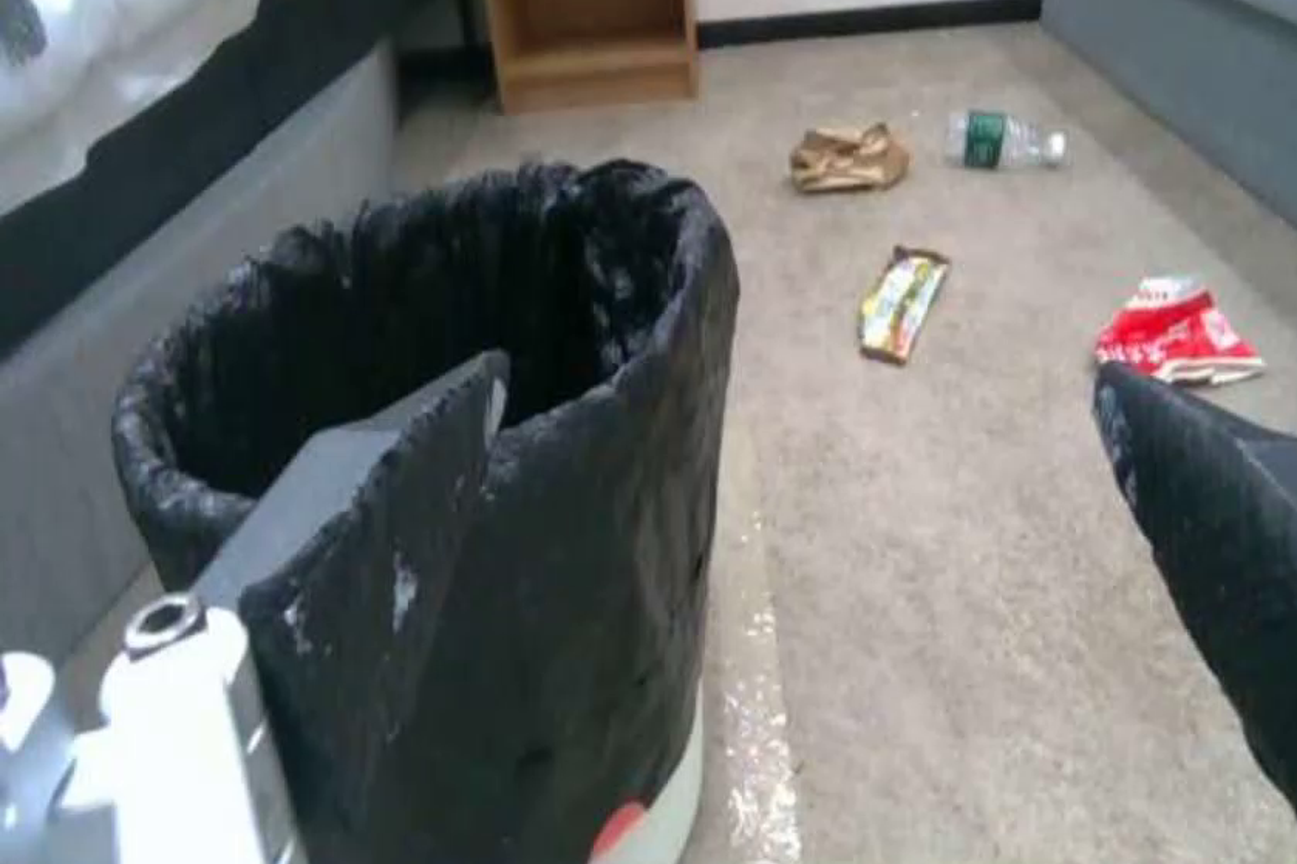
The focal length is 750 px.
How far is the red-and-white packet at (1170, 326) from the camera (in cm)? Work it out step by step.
Actual size ≈ 14.7 cm
Opposite edges: (1117, 310), (1257, 353)
Apparent size = √((1257 − 1117)² + (353 − 310)²) = 146 px
Distance from the camera = focal length × actual size ÷ apparent size = 750 × 14.7 ÷ 146 = 75.5 cm
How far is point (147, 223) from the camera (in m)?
0.632
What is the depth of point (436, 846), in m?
0.296
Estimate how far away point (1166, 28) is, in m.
1.184
